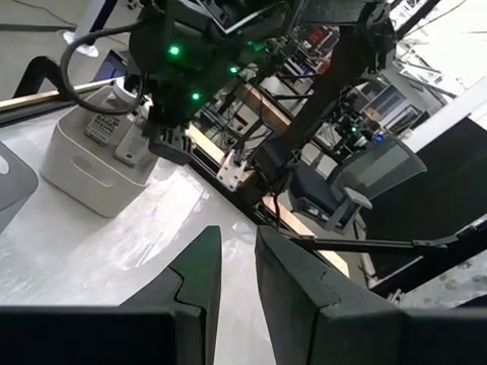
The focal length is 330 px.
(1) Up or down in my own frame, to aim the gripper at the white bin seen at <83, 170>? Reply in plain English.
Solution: For pointing at the white bin seen at <83, 170>, the required vertical shift in gripper coordinates is down.
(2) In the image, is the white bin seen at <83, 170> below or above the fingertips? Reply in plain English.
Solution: In the image, the white bin seen at <83, 170> is above the fingertips.
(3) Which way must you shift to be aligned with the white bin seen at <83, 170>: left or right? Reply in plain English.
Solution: In this image, the white bin seen at <83, 170> sits on the gripper's left.
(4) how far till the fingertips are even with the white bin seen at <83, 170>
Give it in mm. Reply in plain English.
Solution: Along where the gripper points, the separation between its tips and the white bin seen at <83, 170> is 284 mm.
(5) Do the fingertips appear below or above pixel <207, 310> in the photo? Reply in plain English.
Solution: The fingertips appear above pixel <207, 310> in the photo.
